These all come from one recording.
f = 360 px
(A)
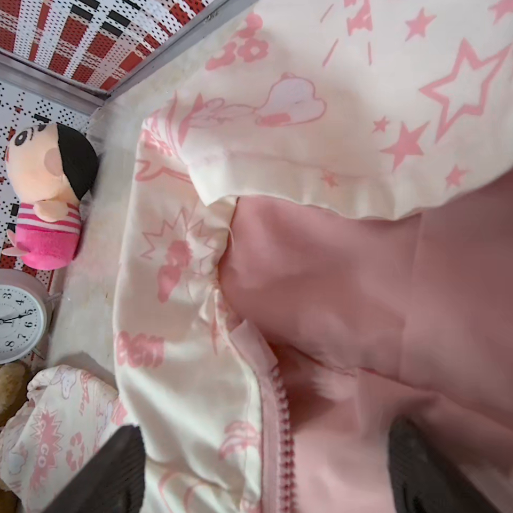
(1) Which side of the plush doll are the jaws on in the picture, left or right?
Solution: right
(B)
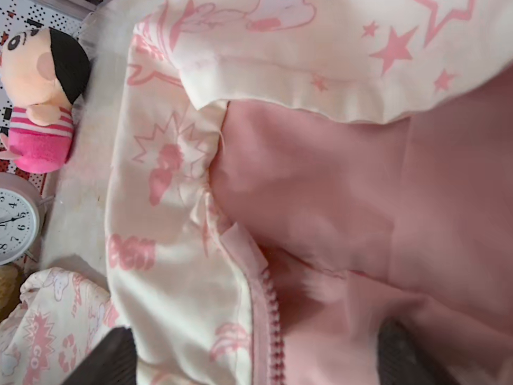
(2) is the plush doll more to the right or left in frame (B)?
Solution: left
